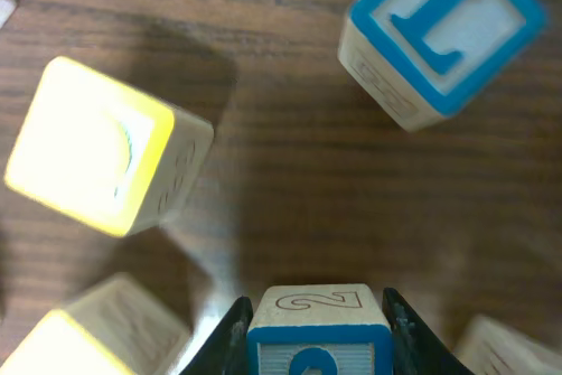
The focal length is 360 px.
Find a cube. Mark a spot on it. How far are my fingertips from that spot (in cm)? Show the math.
Where the fingertips would meet: at (306, 327), depth ≈ 9.5 cm
Cube: at (319, 345), depth ≈ 7.0 cm
Forward = object depth − fingertip depth = 7.0 − 9.5 = -2.5 cm
Right of the fingertips ≈ 0.3 cm
Down from the fingertips ≈ -0.6 cm
Total distance = √(forward² + right² + down²) = √((-2.5)² + 0.3² + (-0.6)²) = 2.6 cm
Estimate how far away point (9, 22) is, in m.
0.105
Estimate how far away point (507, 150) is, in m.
0.105
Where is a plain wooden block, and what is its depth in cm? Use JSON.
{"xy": [518, 367], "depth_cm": 8.3}
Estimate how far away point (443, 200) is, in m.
0.106
